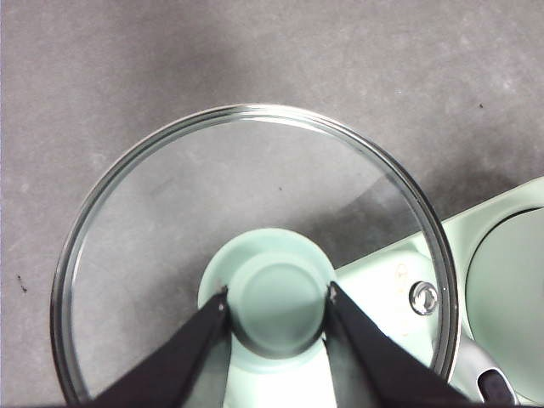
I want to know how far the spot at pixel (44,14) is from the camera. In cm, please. 37
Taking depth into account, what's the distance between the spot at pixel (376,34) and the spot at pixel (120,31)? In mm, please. 254
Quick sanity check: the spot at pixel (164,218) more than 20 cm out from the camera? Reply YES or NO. YES.
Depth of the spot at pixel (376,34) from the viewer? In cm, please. 40
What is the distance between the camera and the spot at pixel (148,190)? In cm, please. 35
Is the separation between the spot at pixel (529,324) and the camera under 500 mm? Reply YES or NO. YES.
